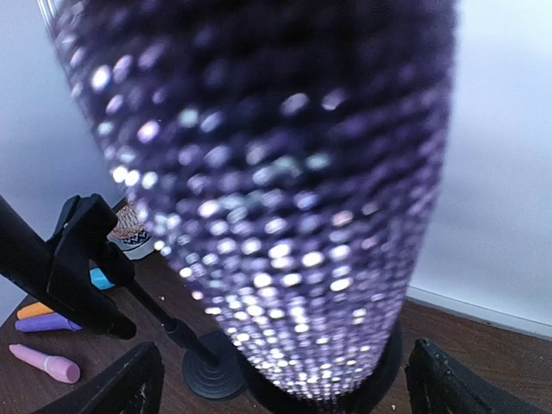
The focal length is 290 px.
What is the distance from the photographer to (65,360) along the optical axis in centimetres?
35.5

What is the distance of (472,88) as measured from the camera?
22.0 centimetres

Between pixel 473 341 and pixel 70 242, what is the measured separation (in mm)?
488

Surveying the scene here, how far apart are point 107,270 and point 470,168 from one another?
36.0 cm

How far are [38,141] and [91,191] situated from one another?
212 millimetres

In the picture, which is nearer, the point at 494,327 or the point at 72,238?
the point at 72,238

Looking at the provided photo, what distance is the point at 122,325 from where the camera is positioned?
0.188 m

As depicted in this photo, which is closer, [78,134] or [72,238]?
[72,238]

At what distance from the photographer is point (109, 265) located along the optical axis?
0.196 metres

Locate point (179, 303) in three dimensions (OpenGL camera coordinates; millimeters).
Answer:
(-174, -170, -469)

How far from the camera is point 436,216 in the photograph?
0.333 m

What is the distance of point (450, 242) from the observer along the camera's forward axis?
0.343 meters

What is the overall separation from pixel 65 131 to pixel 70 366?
55.0 cm

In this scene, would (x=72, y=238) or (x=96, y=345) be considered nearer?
(x=72, y=238)

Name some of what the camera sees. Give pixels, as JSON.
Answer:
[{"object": "microphone", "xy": [276, 172]}]

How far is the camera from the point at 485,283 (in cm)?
34.6

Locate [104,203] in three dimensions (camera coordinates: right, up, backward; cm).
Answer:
(-12.4, 0.1, -18.1)

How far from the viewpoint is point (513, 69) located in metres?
0.184
